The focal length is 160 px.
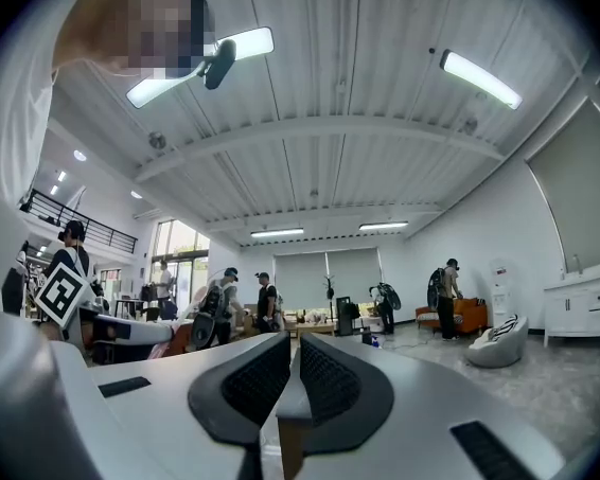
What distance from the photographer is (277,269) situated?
16.294ft

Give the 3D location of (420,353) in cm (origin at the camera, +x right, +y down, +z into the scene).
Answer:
(200.8, 182.4, 189.0)

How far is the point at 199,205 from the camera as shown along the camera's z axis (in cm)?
280.0

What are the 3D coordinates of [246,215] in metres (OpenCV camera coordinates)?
(-1.161, -0.540, 3.362)

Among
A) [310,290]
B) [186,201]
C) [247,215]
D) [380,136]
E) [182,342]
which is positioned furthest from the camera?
[310,290]

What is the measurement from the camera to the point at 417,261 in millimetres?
4268

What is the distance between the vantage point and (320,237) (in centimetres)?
500.9

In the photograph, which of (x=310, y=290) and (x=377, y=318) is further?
(x=310, y=290)

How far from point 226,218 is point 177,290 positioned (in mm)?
4319

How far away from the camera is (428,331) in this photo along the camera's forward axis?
9.253ft

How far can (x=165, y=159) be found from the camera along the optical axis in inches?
60.73

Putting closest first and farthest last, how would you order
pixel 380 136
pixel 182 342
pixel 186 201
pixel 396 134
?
1. pixel 396 134
2. pixel 380 136
3. pixel 182 342
4. pixel 186 201

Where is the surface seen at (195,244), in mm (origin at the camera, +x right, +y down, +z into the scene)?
(-4118, 116, 5621)

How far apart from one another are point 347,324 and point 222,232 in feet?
13.949

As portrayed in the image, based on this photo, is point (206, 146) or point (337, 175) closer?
point (206, 146)

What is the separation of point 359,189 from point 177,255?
22.438ft

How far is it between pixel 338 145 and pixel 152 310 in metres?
4.078

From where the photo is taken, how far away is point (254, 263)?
16.379 ft

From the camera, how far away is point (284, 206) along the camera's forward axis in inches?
124.39

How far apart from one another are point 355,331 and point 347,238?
111.60 inches

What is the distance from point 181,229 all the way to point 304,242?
531.9cm

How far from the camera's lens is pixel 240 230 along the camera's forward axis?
13.308 feet
